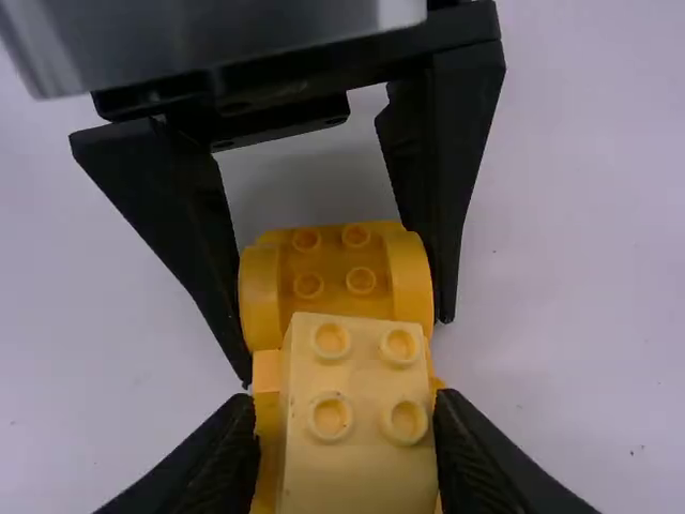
viewer distance to pixel (392,381) (millimeters) = 94
pixel (375,212) distance from lens (millimeters) = 170
pixel (262,304) camera depth (millimeters) = 111
pixel (170,414) distance to camera (millimeters) = 134
depth of pixel (158,444) (millimeters) = 130
